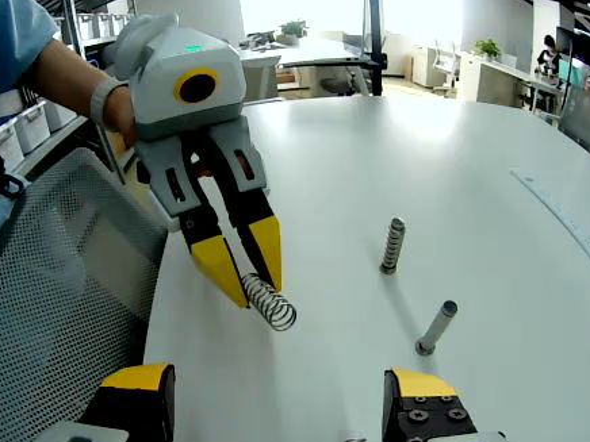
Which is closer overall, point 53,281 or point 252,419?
point 252,419

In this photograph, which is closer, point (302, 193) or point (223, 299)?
point (223, 299)

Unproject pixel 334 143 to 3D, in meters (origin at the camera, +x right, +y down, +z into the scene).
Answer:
(0.073, -0.138, 0.499)

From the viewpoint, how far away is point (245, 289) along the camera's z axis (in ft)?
0.558

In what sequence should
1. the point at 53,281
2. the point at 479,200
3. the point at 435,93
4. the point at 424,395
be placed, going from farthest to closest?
the point at 435,93, the point at 479,200, the point at 53,281, the point at 424,395

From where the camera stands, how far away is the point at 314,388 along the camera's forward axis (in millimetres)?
185

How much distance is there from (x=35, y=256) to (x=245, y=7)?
15.271 ft

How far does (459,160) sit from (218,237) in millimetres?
457

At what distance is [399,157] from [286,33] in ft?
12.578

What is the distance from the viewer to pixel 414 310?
0.232 m

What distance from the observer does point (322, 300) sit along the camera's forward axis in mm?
248

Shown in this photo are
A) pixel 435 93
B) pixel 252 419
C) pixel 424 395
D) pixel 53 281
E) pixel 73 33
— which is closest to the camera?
pixel 424 395

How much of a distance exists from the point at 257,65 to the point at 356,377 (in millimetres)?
2499

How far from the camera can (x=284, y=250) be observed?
29.8 cm

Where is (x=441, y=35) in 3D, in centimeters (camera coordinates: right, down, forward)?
(241.9, -298.9, 347.0)

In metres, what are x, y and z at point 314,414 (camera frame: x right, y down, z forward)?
(0.016, 0.136, 0.169)

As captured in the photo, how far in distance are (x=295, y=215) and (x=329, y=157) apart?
0.523 feet

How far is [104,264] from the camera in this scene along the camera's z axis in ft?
0.843

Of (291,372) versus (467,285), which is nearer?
(291,372)

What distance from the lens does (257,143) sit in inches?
20.18

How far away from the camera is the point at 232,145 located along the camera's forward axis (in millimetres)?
193

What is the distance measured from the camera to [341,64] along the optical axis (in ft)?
2.565

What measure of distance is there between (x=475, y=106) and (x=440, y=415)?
97.1cm
